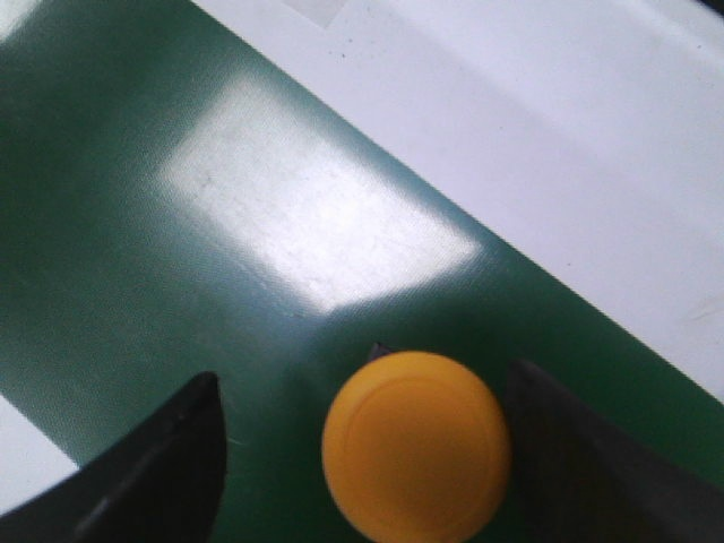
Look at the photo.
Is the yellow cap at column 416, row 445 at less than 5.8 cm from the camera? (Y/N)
N
